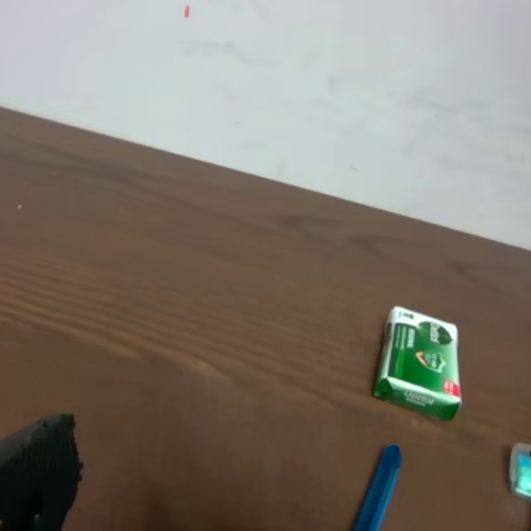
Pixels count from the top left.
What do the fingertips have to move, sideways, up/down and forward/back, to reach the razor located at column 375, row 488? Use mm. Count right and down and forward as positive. 45, 164, 120
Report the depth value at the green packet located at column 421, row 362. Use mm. 344
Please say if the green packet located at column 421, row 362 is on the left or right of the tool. right
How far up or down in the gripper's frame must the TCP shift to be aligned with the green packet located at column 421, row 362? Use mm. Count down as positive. 141
